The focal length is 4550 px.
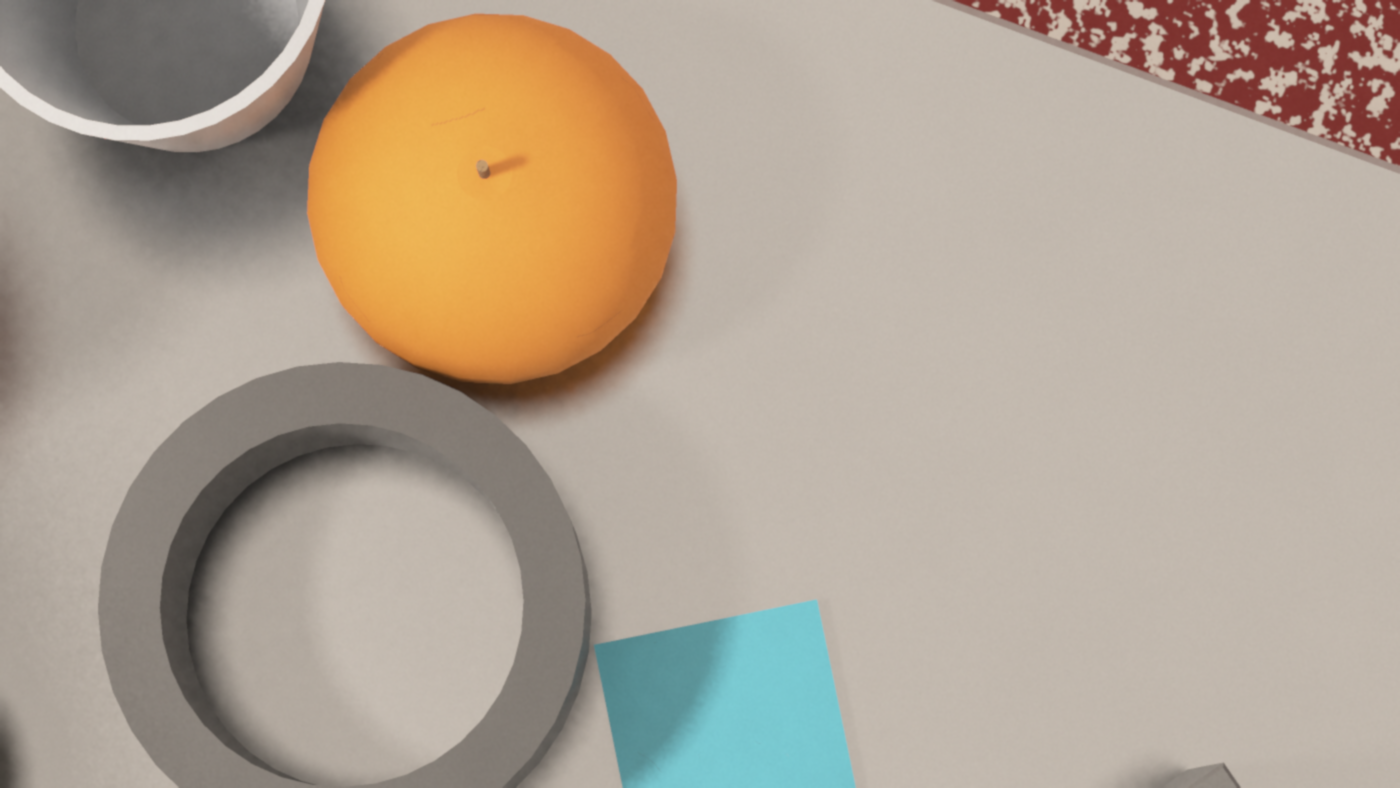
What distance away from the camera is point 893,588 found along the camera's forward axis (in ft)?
3.272

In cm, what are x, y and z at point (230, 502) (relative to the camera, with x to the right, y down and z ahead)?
(-10.3, 2.4, 99.8)

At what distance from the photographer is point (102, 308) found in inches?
39.54

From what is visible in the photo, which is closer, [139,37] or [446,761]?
[446,761]

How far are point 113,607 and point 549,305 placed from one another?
0.365 feet

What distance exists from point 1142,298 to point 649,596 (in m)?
0.127

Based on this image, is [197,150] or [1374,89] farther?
[1374,89]

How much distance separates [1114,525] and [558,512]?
130 mm

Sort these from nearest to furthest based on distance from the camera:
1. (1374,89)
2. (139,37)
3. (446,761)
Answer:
(446,761) → (139,37) → (1374,89)

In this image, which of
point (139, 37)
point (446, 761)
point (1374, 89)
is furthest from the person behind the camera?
point (1374, 89)

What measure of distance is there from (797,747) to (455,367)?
0.115m

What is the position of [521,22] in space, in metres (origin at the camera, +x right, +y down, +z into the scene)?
(-0.038, -0.078, 0.957)

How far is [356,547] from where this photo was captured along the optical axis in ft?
3.276

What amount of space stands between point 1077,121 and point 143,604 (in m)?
0.233

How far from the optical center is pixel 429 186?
3.066 ft

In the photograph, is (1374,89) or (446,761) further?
(1374,89)

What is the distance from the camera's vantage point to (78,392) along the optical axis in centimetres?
100.2

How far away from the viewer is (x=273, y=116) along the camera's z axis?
3.285 ft

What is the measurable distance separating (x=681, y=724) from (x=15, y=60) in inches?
8.01

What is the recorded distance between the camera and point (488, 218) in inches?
36.75

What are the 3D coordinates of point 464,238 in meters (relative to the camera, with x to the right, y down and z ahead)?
(-0.048, -0.032, 0.934)

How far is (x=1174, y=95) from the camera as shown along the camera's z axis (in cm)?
100.8

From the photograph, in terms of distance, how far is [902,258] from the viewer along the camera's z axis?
1005 mm
